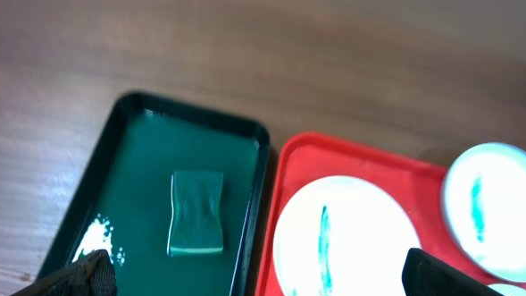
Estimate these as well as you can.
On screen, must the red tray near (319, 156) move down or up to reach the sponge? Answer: down
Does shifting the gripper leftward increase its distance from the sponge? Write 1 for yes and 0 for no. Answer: 0
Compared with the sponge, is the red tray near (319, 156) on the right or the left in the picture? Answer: right
